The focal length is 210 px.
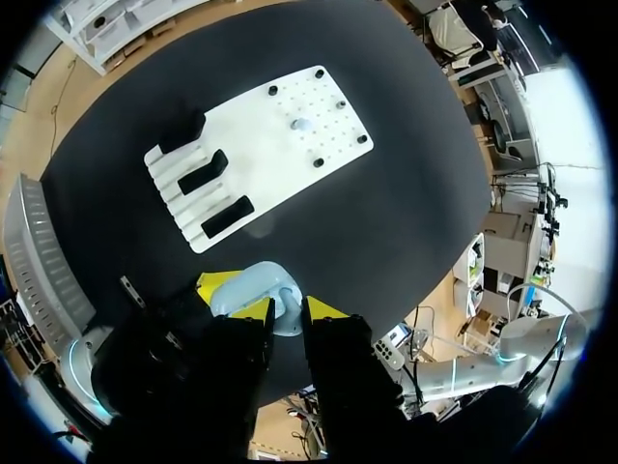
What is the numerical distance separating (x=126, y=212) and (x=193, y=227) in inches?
4.49

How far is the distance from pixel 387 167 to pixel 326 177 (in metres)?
0.109

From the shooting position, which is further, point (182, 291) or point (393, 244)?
point (393, 244)

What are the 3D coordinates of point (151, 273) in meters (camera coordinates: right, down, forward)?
(-0.209, 0.068, 0.234)

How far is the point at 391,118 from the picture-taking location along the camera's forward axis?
0.288m

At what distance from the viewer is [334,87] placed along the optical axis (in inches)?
10.05

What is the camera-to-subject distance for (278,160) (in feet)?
0.827

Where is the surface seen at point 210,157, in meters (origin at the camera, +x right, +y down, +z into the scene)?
(-0.108, -0.086, 0.232)

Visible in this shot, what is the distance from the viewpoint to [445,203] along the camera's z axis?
13.25 inches

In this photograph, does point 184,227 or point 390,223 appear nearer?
point 184,227

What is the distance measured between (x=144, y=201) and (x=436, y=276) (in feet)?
1.790

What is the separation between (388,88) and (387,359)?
24.59 inches

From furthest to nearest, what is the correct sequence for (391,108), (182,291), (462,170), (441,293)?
(441,293)
(462,170)
(391,108)
(182,291)

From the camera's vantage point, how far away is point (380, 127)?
0.934 ft

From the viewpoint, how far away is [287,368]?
29.9 cm

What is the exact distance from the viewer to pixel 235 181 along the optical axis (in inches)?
9.56

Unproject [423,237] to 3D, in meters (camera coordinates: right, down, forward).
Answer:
(0.237, 0.022, 0.329)

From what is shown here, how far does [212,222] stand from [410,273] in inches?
13.40

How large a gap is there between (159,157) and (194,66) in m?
0.153

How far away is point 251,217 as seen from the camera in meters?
0.255

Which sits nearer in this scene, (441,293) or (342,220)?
(342,220)

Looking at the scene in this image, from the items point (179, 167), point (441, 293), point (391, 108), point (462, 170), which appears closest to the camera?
point (179, 167)

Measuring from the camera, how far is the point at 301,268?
28.2 centimetres
